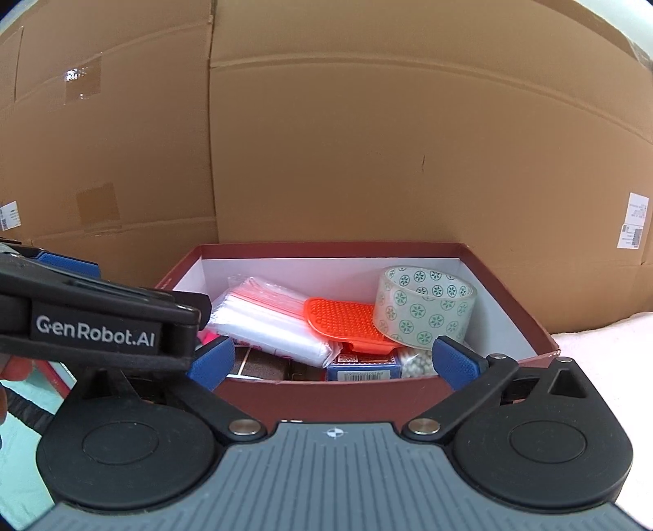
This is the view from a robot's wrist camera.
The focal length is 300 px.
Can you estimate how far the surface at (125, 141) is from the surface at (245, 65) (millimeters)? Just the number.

130

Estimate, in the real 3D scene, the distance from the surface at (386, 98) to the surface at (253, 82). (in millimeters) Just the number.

105

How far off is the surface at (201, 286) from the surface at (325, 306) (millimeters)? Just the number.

111

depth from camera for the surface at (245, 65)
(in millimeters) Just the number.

192

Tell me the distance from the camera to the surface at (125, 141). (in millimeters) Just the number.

210

